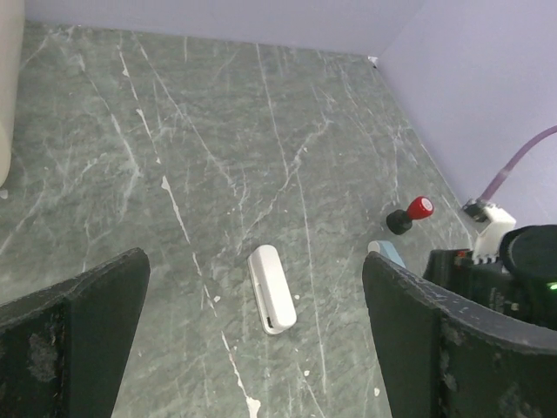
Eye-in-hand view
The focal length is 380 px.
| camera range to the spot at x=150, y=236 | 0.447m. |
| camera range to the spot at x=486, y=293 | 0.383m. |
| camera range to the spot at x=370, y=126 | 0.786m. |
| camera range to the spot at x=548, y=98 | 0.694m. |
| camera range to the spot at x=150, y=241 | 0.443m. |
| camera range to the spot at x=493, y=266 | 0.397m. |
